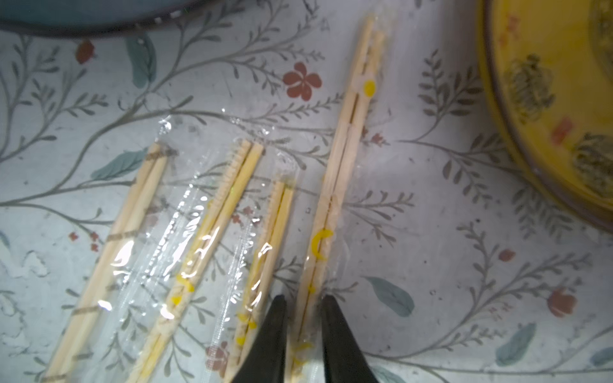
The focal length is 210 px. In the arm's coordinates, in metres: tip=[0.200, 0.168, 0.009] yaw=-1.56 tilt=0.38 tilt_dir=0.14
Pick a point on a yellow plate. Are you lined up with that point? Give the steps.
Yellow plate: at (546, 52)
Where the gripper would land: (305, 305)
Offset right in the picture ~ 0.090 m
Offset up in the picture ~ 0.100 m
Picture right, in the arm's axes = (cos(yaw), sin(yaw)) = (cos(-1.56), sin(-1.56)) = (0.011, -1.000)
Picture up, in the arm's axes = (-sin(yaw), cos(yaw)) = (1.000, 0.011)
Move = offset right * picture right + offset up * picture up = 0.090 * (0.011, -1.000) + 0.100 * (1.000, 0.011) = (0.101, -0.089) m
Target = tip + move = (0.200, 0.168) + (0.101, -0.089) = (0.301, 0.079) m
Distance to move = sqrt(0.101**2 + (-0.089)**2) = 0.135 m
Lined up (within 0.02 m)? 0.135 >= 0.02, so no
